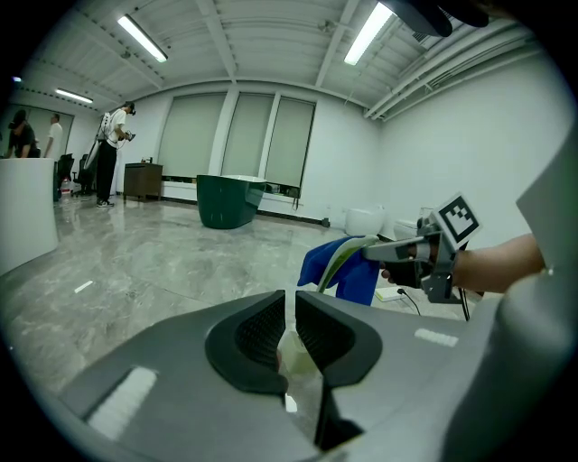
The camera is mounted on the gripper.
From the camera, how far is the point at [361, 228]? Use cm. 202.5 centimeters.
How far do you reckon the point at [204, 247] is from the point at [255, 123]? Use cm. 267.4 centimeters.
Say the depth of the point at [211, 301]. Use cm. 43.3 centimeters.
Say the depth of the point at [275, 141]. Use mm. 2410 millimeters.
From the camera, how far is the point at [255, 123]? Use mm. 2282 millimeters.
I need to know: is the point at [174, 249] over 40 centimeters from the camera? Yes.
